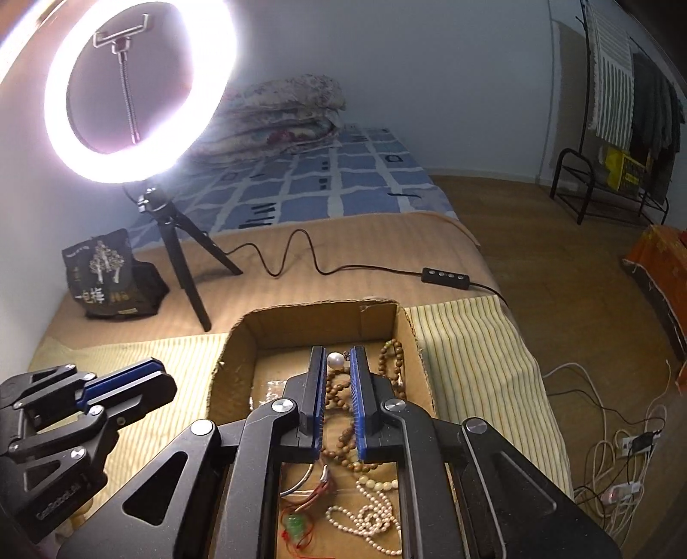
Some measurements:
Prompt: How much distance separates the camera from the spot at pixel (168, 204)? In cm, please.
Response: 27.7cm

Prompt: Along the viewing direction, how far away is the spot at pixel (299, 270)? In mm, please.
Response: 405mm

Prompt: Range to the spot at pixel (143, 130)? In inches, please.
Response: 7.7in

